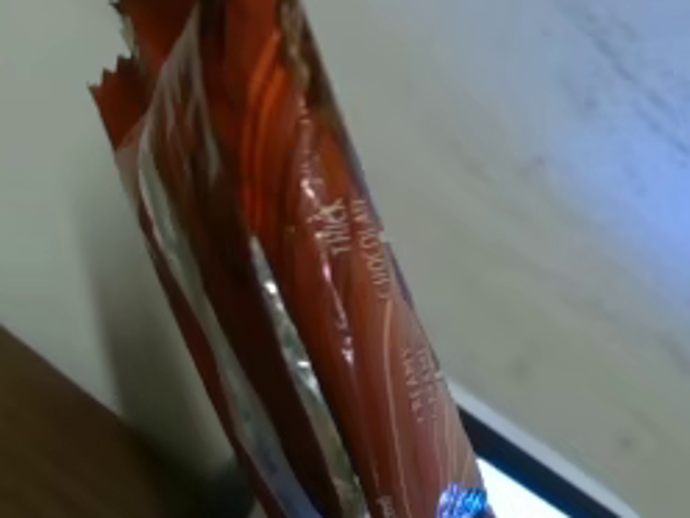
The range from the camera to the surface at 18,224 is 22 cm.
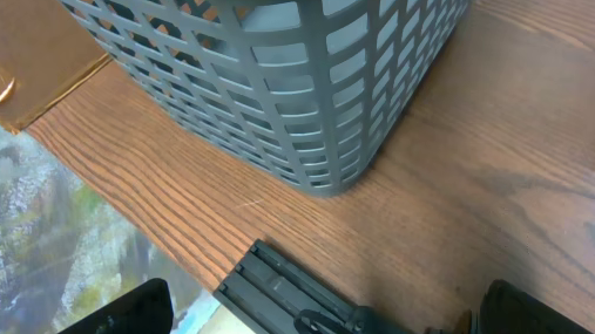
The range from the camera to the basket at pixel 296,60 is 19 cm.
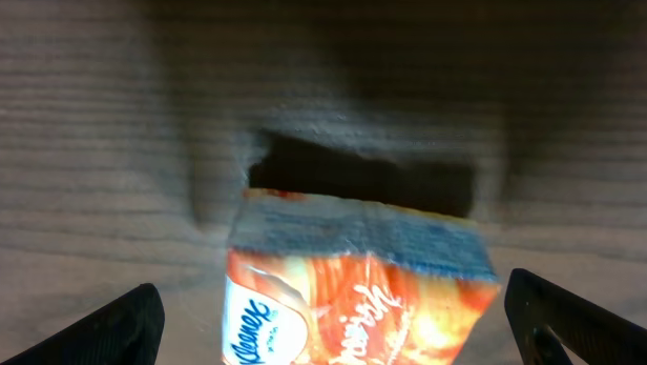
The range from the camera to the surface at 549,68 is 9 cm.
